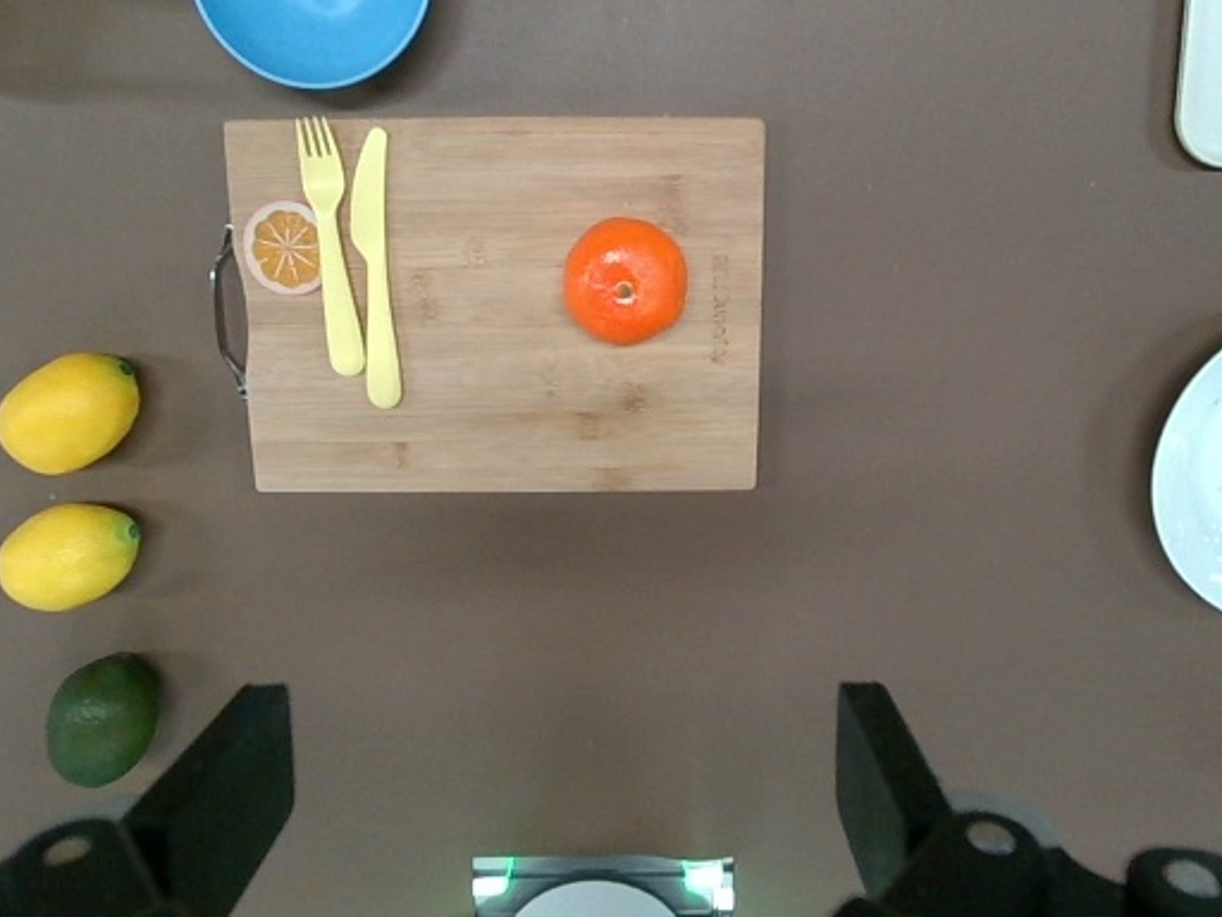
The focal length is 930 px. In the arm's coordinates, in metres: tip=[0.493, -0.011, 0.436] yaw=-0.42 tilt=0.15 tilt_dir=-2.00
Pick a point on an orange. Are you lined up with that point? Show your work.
Orange: pixel (626, 266)
Spot straight below the gripper: (607, 309)
Gap right in the image ≈ 0.011 m
Gap up in the image ≈ 0.025 m
Image right, in the arm's axes = (cos(yaw), sin(yaw)) = (cos(-0.42), sin(-0.42)) = (0.913, -0.408)
Image up, in the arm's axes = (-sin(yaw), cos(yaw)) = (0.408, 0.913)
Move = gap right · image right + gap up · image up = 0.011 · (0.913, -0.408) + 0.025 · (0.408, 0.913) = (0.020, 0.018) m
Goal = tip + move = (0.493, -0.011) + (0.020, 0.018) = (0.513, 0.007) m
Length of the move = √(0.020² + 0.018²) = 0.027 m
Lined up (within 0.02 m)? 0.027 ≥ 0.02, so no
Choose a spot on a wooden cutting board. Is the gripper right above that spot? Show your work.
Wooden cutting board: pixel (519, 404)
Spot straight below the gripper: (607, 309)
Gap right in the image ≈ -0.059 m
Gap up in the image ≈ -0.071 m
Image right, in the arm's axes = (cos(yaw), sin(yaw)) = (cos(-0.42), sin(-0.42)) = (0.913, -0.408)
Image up, in the arm's axes = (-sin(yaw), cos(yaw)) = (0.408, 0.913)
Move = gap right · image right + gap up · image up = -0.059 · (0.913, -0.408) + (-0.071) · (0.408, 0.913) = (-0.083, -0.041) m
Goal = tip + move = (0.493, -0.011) + (-0.083, -0.041) = (0.410, -0.052) m
Length of the move = √((-0.083)² + (-0.041)²) = 0.093 m
Lined up (within 0.02 m)? 0.093 ≥ 0.02, so no
